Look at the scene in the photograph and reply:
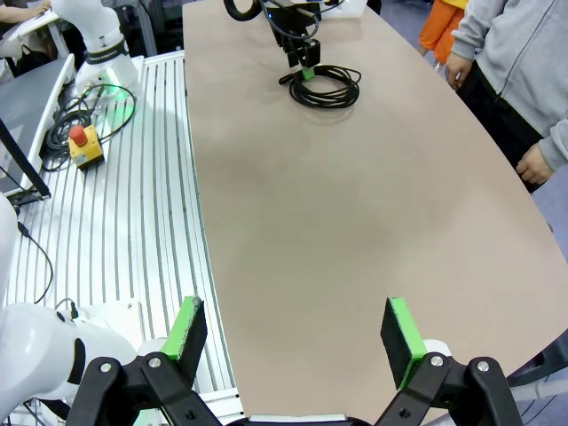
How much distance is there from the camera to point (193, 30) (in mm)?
736

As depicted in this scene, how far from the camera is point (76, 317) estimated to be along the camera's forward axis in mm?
448

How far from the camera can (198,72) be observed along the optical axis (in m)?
0.628

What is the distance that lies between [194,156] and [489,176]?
53.3 centimetres

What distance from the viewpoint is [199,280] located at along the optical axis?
1.806ft

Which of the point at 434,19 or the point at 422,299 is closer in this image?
the point at 422,299

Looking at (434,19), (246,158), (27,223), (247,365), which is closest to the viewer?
(247,365)

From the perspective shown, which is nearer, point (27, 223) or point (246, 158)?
point (246, 158)

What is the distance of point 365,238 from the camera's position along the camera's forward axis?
0.443 metres

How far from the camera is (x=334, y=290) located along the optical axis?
0.403 meters

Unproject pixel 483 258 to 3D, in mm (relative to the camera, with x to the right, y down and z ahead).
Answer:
(305, 58, 432)

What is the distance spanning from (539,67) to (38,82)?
145.4 centimetres

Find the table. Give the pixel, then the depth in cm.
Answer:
(355,204), 47.0 cm

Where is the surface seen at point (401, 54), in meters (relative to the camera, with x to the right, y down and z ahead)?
(0.295, -0.428, 0.713)

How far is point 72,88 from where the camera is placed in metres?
0.849

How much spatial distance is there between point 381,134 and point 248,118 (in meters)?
0.239

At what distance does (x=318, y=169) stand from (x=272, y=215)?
11.2 centimetres

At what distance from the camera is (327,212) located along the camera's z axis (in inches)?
18.15

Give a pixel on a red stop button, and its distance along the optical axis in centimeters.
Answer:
(82, 143), 62.2 centimeters
